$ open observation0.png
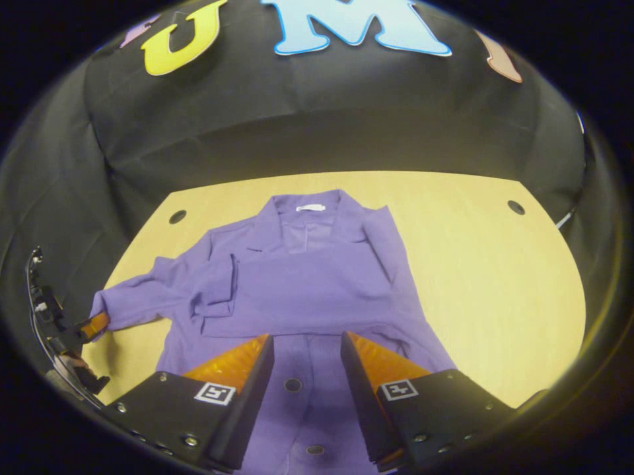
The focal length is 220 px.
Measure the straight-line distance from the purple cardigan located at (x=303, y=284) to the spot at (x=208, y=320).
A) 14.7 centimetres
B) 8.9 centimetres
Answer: A
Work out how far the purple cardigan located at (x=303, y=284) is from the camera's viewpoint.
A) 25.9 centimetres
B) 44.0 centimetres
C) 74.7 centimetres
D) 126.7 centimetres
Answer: A
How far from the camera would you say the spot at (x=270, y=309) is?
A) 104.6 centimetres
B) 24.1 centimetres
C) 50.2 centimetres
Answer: B
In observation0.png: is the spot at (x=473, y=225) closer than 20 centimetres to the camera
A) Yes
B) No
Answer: B
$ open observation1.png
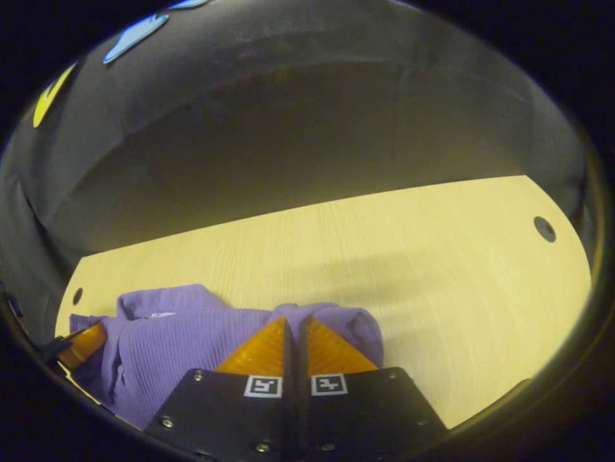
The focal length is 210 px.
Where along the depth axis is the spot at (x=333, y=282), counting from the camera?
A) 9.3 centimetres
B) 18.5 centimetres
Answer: B
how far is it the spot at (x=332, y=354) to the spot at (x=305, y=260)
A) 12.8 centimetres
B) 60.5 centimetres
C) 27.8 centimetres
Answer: A
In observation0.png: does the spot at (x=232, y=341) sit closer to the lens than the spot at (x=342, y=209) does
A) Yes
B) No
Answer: A
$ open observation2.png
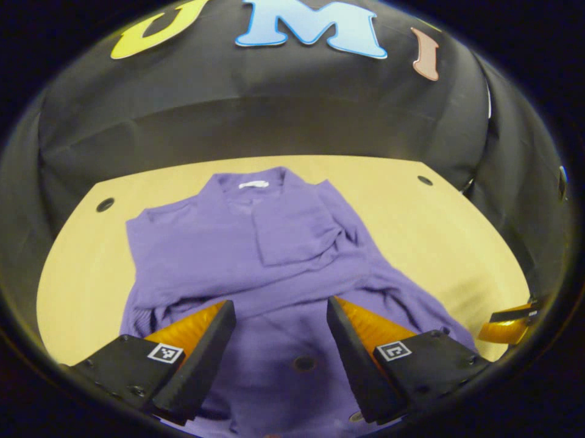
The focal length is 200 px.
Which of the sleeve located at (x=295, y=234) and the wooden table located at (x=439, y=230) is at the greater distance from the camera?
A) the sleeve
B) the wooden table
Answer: B
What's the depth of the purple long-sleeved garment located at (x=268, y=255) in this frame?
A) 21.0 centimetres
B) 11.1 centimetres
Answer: A
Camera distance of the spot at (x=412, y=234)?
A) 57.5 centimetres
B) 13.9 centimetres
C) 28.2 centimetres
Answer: C
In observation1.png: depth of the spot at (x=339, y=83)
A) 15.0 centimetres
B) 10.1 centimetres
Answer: A
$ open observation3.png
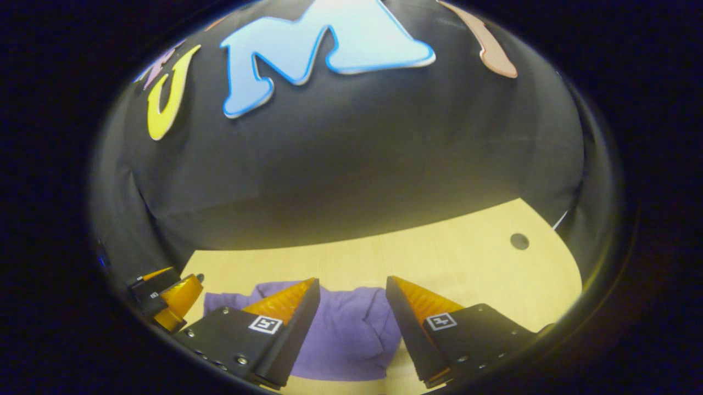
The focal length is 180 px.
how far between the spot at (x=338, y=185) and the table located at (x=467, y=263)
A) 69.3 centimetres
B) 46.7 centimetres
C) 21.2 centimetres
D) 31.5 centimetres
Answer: D
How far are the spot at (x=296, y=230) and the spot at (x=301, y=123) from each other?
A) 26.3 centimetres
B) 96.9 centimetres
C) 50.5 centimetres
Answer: A
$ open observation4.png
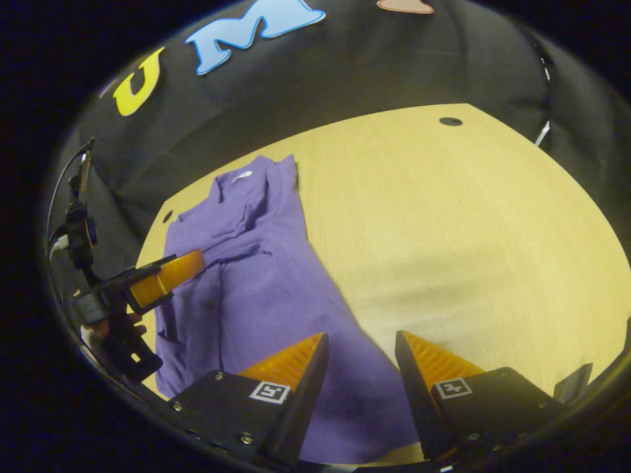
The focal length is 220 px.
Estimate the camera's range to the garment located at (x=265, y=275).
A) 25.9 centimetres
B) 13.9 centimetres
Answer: A
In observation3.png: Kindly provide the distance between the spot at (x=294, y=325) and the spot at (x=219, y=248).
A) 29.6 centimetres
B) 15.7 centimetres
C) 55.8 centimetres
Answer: C
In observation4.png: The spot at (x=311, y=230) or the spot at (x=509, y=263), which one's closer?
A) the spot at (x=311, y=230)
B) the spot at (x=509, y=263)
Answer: B
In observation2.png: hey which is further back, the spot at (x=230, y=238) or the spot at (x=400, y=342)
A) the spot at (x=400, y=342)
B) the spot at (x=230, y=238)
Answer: B
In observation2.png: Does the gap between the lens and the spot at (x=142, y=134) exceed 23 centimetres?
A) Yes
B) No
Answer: A
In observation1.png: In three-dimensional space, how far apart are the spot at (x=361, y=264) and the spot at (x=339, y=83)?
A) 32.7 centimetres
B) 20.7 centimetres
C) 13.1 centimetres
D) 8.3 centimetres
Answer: B
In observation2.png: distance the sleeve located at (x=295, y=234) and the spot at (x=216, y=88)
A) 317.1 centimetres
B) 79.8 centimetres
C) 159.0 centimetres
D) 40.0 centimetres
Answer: D
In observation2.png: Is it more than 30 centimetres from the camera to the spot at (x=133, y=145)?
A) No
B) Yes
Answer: B
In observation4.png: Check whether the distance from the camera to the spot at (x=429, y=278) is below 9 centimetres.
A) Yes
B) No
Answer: B
